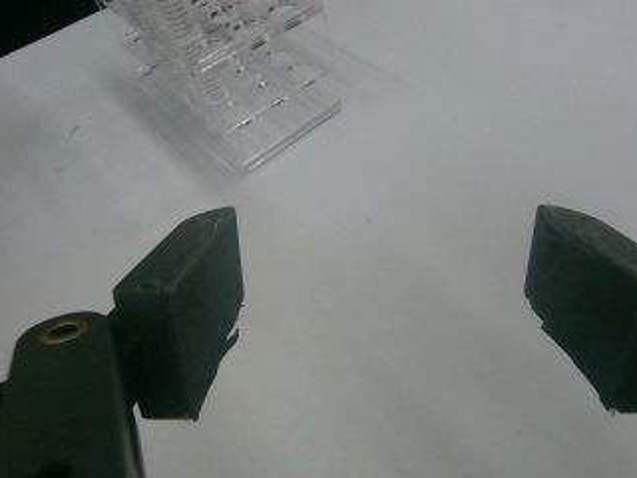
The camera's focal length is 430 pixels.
I'd like the distance from the camera to pixel 596,54. [centimetres] No need to be exact. Number only. Answer: 27
is pixel 98,337 further away than 3 centimeters from cam Answer: Yep
Range to pixel 30,132 in centimetres? No need to be exact. Number only. Answer: 33
what is distance of pixel 299,200 to the camera
[centimetres] No need to be exact. Number only. Answer: 25
what depth is pixel 486,287 at
[centimetres] No need to be exact. Number only. Answer: 20
What depth would a depth sensor at the camera report for pixel 442,437 in centimetres? No need to be exact. Number only. Answer: 17
